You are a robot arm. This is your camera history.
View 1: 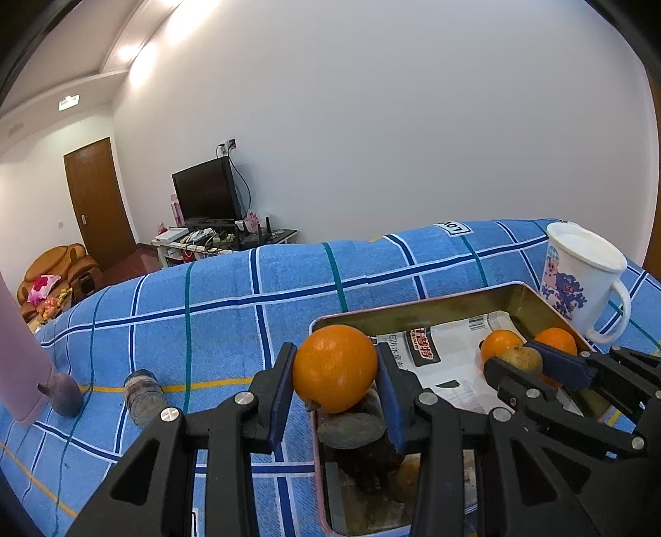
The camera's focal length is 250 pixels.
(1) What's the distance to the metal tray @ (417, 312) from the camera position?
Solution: 197mm
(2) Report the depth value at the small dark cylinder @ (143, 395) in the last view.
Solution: 143mm
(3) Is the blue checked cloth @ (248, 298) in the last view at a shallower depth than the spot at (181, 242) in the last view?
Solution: yes
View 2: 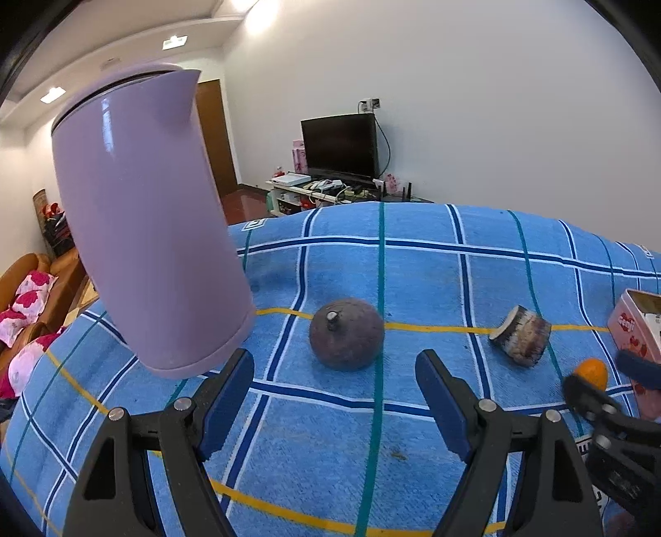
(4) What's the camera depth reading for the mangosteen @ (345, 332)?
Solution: 152mm
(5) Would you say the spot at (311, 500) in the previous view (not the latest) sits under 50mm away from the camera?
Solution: no
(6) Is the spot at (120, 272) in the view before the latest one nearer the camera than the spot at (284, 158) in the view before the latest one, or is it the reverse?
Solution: the spot at (284, 158) in the view before the latest one
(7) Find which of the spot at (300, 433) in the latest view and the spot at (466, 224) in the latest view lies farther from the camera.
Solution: the spot at (466, 224) in the latest view
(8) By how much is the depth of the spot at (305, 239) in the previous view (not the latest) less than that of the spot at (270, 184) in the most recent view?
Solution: 605mm
